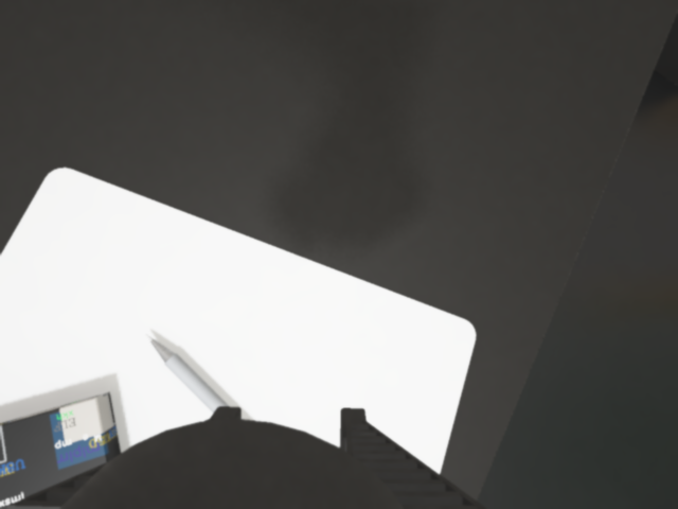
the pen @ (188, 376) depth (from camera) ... 25.8 cm
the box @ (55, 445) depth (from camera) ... 23.1 cm
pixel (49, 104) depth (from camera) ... 28.8 cm
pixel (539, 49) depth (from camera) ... 36.9 cm
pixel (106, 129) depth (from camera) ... 29.1 cm
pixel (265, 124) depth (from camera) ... 31.2 cm
